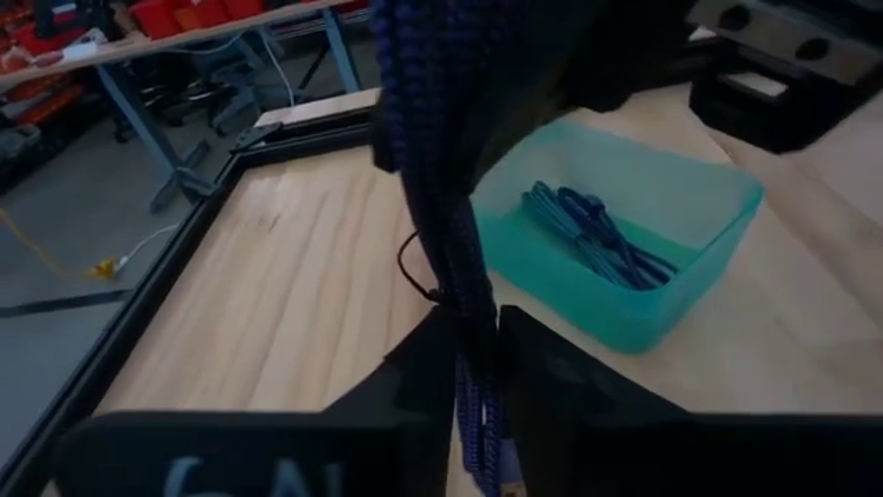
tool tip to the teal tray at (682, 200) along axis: 0.212 m
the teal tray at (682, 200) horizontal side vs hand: Right
